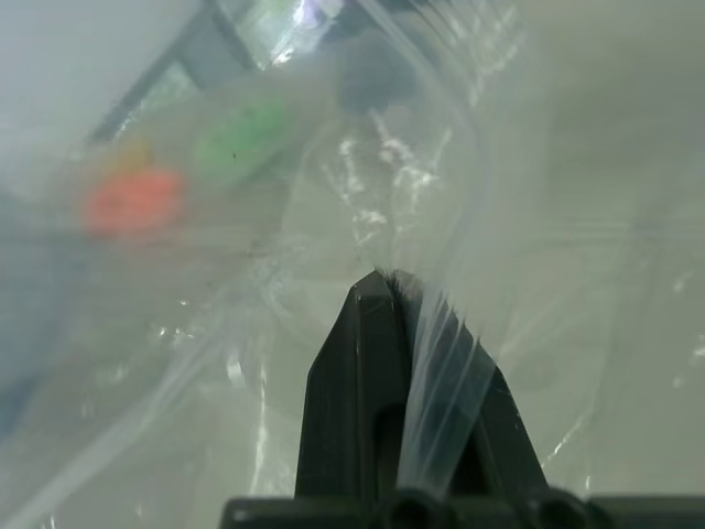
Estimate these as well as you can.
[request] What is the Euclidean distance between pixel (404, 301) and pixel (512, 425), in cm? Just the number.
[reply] 2.9
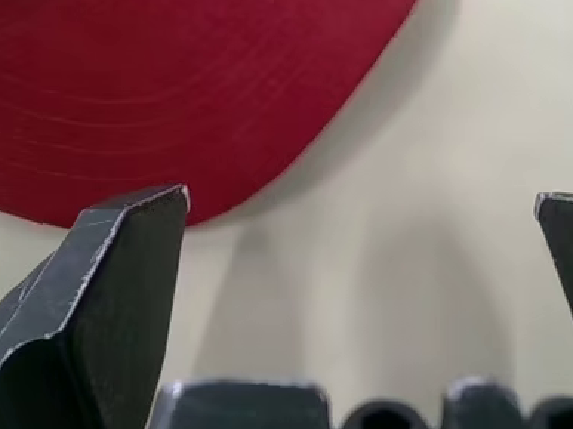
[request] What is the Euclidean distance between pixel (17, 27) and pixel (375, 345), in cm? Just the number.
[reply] 12.1
